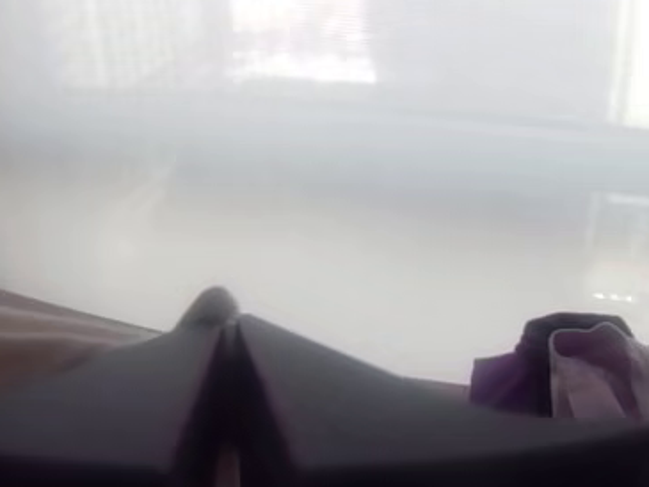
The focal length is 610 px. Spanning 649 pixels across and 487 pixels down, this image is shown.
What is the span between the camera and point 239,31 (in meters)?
0.612

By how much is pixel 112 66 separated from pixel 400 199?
369 mm

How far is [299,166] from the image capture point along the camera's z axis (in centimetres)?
67.6

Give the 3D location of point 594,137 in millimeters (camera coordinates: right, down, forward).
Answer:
(278, -99, 573)

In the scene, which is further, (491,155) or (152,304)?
(152,304)

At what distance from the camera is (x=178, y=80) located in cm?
66.0

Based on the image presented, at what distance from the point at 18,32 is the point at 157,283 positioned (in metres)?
0.388

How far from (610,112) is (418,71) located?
20.2 cm

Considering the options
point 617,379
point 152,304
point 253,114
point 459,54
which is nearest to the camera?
point 617,379

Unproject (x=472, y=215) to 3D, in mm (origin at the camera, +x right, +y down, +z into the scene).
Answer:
(160, -27, 650)

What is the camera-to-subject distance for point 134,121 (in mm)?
704

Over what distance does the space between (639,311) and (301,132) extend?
0.450 metres

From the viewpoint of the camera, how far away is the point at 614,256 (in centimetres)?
63.0

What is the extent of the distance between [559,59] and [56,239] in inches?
28.13

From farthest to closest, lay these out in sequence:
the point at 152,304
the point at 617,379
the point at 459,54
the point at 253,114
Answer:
1. the point at 152,304
2. the point at 253,114
3. the point at 459,54
4. the point at 617,379

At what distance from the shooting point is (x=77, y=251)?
838 millimetres

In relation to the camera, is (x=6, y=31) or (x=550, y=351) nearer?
(x=550, y=351)

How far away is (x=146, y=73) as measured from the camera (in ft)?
2.186

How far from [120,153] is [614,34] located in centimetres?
58.9

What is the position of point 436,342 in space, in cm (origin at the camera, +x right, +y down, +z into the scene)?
(12.8, 11.3, 68.1)

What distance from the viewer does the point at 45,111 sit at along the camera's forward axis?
0.732 m

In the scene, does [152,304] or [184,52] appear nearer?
[184,52]

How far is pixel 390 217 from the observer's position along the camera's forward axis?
677 mm
